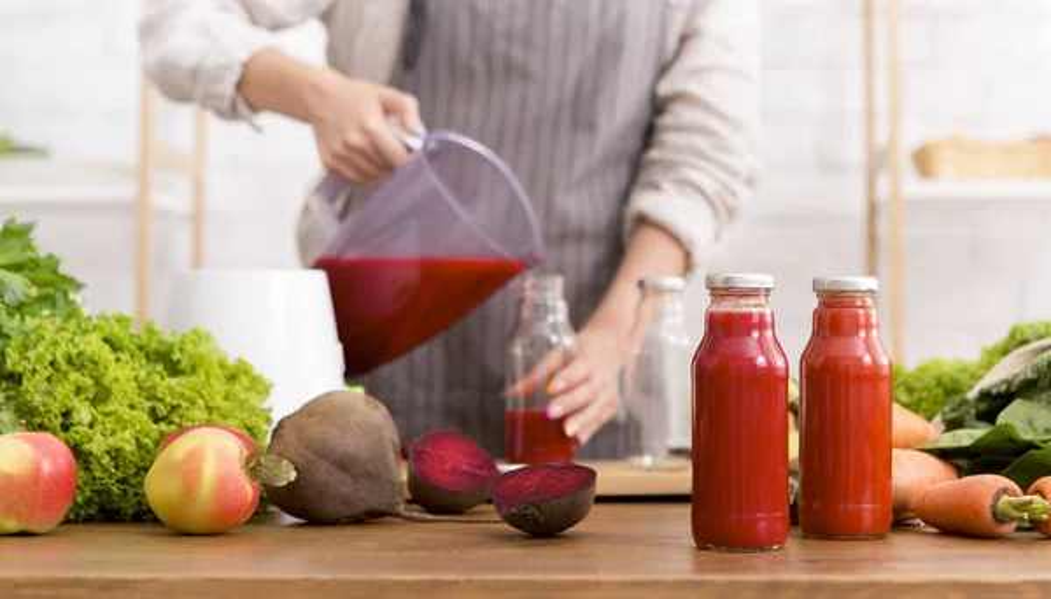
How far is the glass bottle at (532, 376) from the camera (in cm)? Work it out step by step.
Edges: (539, 274), (540, 463)
Real span ≈ 21.0 cm
Apparent span = √((540 − 539)² + (463 − 274)²) = 189 px
Focal length ≈ 1330 px
Distance from the camera = focal length × real span / apparent span = 1330 × 21.0 / 189 = 147.8 cm
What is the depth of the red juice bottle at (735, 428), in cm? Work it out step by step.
Edges: (739, 272), (739, 551)
Real span ≈ 16.9 cm
Apparent span = 551 − 272 = 279 px
Distance from the camera = focal length × real span / apparent span = 1330 × 16.9 / 279 = 80.6 cm
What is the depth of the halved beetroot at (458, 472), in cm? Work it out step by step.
Edges: (407, 472), (499, 472)
Real span ≈ 7.1 cm
Apparent span = 499 − 407 = 92 px
Distance from the camera = focal length × real span / apparent span = 1330 × 7.1 / 92 = 102.6 cm
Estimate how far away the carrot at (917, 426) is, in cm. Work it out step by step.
Edges: (891, 431), (939, 431)
Real span ≈ 3.8 cm
Apparent span = 939 − 891 = 48 px
Distance from the camera = focal length × real span / apparent span = 1330 × 3.8 / 48 = 105.3 cm
